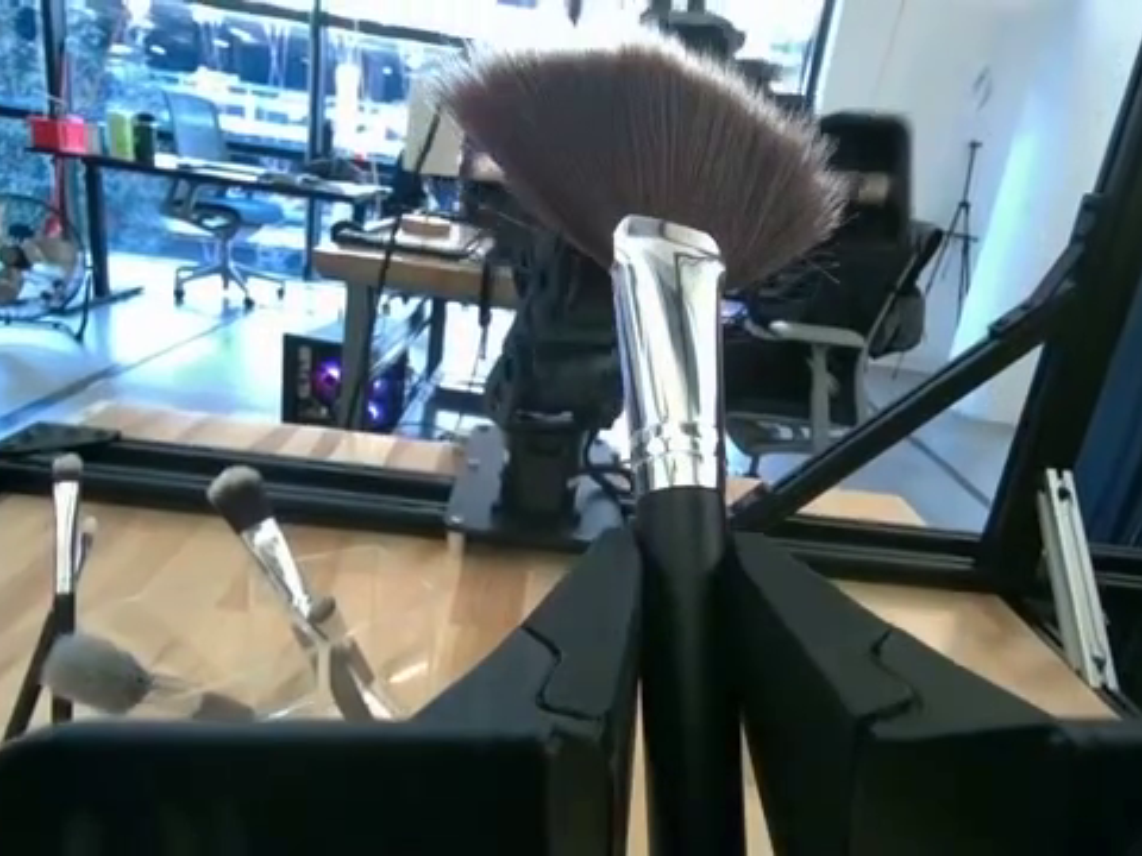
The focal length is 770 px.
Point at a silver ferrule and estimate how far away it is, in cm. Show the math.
Location: (667, 269)
Edges: (622, 355), (719, 355)
Size in pixels = 719 - 622 = 97 px
Actual size ≈ 1.4 cm
Distance from the camera = focal length × actual size / size in pixels = 770 × 1.4 / 97 = 11.1 cm
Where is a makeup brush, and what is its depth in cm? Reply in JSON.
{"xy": [96, 676], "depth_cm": 22.9}
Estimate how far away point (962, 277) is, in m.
4.21
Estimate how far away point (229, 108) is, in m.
3.79
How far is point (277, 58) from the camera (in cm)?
375.7
